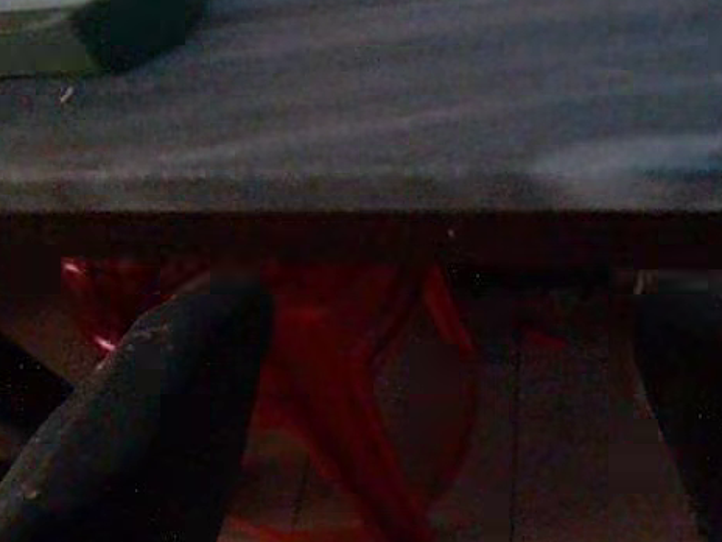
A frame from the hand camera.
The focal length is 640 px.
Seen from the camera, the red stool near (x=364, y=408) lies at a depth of 53.8 cm.
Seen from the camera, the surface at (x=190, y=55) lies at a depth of 22.6 cm.
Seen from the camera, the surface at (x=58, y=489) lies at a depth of 5.8 cm.
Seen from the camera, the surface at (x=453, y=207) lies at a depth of 18.3 cm.
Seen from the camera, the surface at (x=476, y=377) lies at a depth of 84.5 cm.
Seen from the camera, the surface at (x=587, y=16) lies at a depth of 19.4 cm.
